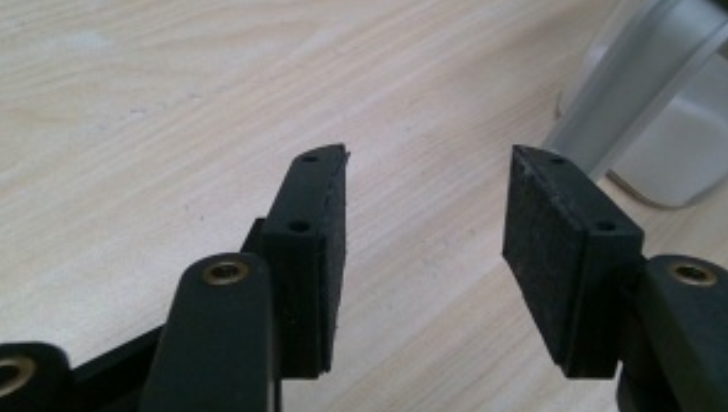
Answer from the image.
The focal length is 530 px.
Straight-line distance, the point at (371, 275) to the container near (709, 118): 4.7 inches.
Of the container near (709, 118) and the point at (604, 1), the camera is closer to the container near (709, 118).
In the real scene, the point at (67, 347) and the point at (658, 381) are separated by 5.9 inches, point to point.
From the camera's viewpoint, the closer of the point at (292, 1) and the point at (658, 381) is the point at (658, 381).
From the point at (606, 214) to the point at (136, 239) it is 5.6 inches.
